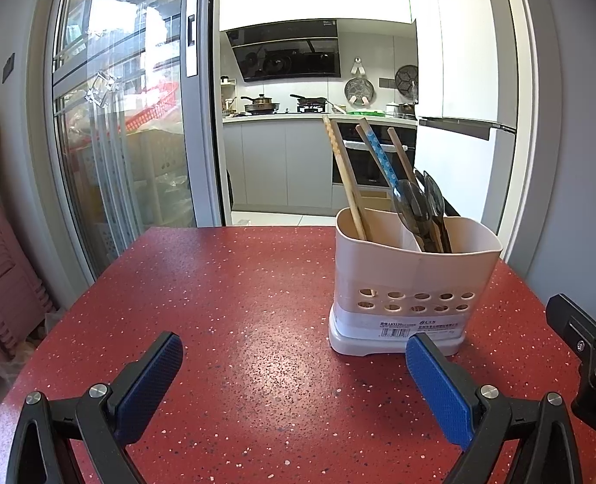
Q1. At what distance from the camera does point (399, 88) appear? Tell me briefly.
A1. The distance from the camera to point (399, 88) is 1897 mm.

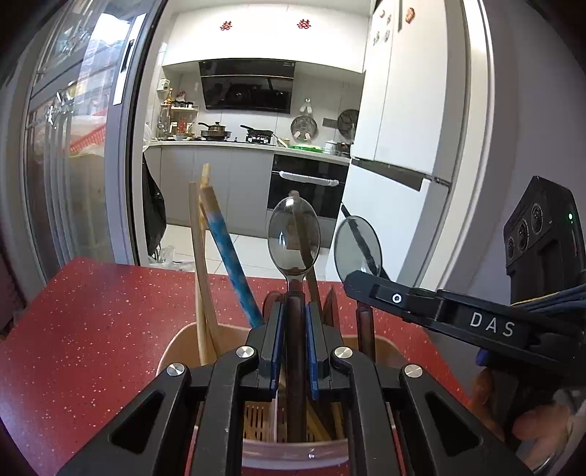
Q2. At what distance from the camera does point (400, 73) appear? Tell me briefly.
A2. The distance from the camera to point (400, 73) is 523 mm.

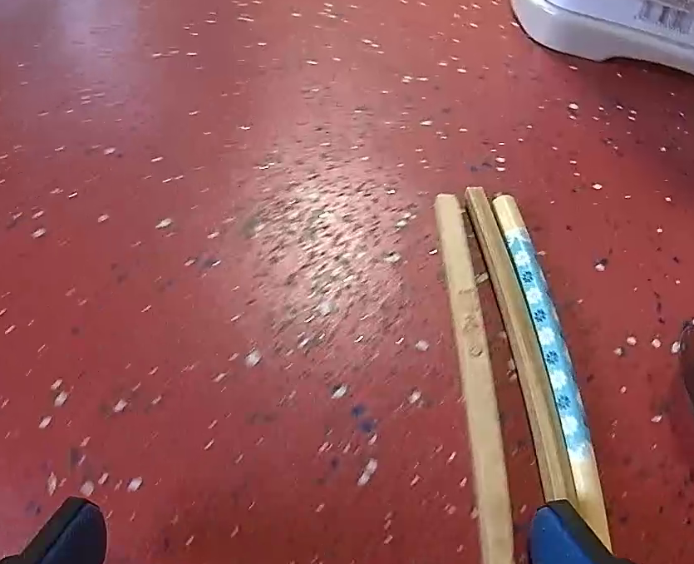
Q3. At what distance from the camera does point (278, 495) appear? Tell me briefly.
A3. The distance from the camera to point (278, 495) is 113 mm.

